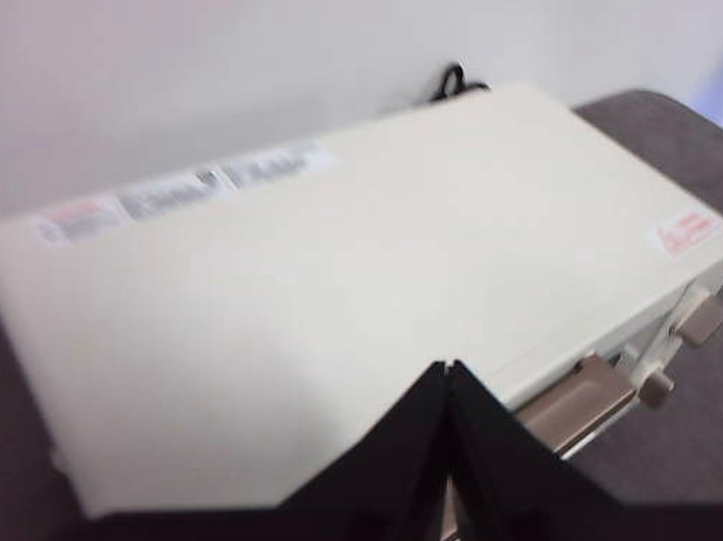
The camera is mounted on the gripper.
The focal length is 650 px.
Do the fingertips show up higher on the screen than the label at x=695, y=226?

no

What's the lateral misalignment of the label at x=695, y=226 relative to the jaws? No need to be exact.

147 millimeters right

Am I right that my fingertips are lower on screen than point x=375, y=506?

no

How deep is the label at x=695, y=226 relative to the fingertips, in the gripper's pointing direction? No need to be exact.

264 millimeters

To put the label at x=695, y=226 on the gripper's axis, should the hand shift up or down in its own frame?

down

